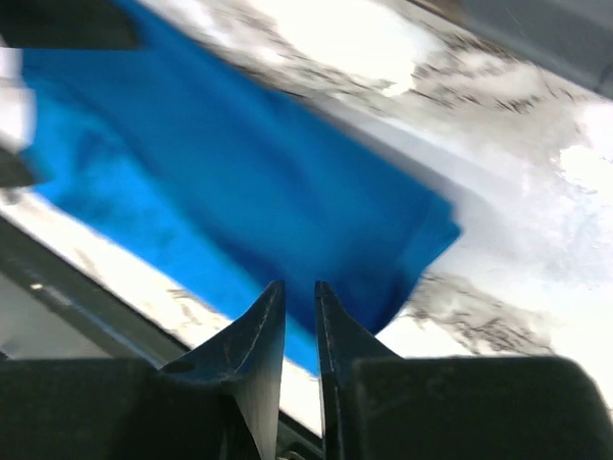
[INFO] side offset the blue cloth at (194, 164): left 5.5 cm
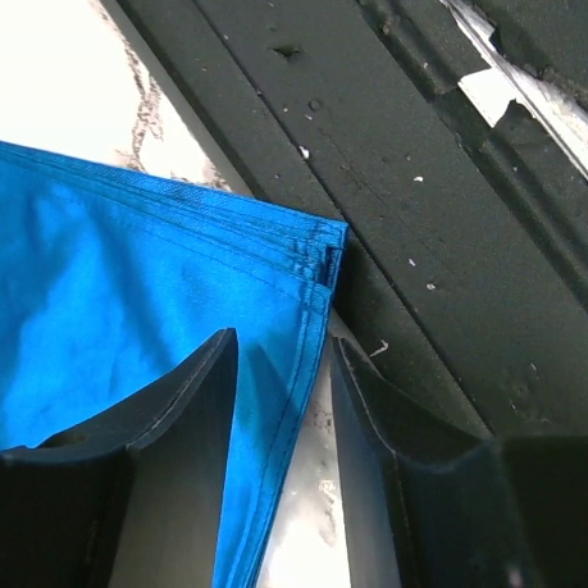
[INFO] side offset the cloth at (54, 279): left 8.8 cm
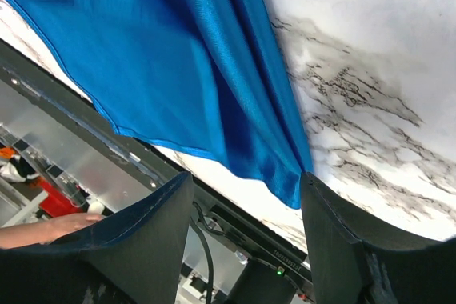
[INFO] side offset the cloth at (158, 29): left 4.8 cm
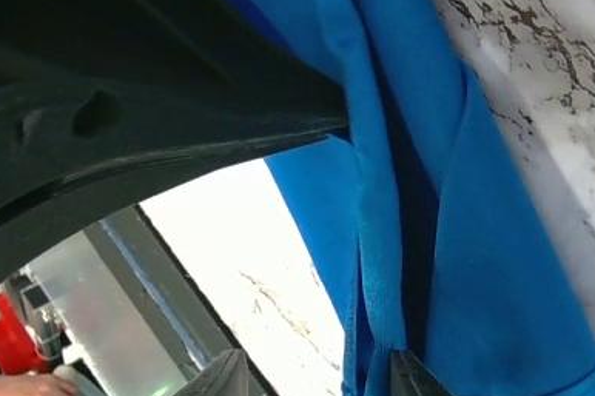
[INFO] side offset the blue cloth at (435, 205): right 3.0 cm
